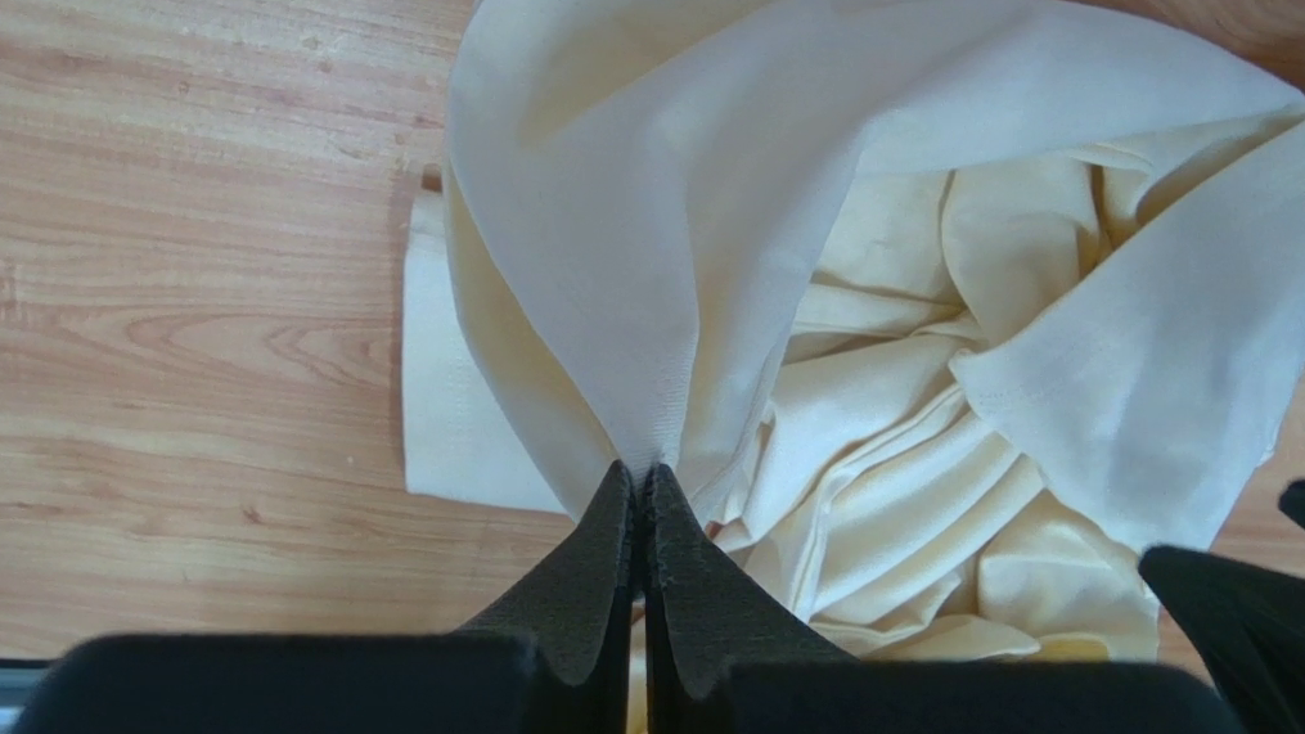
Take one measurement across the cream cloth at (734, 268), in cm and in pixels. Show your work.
Actual size ≈ 30.1 cm
Edges: (422, 198), (1291, 394)
Size in pixels = √((1291 - 422)² + (394 - 198)²) = 891 px
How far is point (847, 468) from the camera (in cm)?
30.3
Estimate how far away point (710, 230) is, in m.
0.209
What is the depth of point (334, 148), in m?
0.247
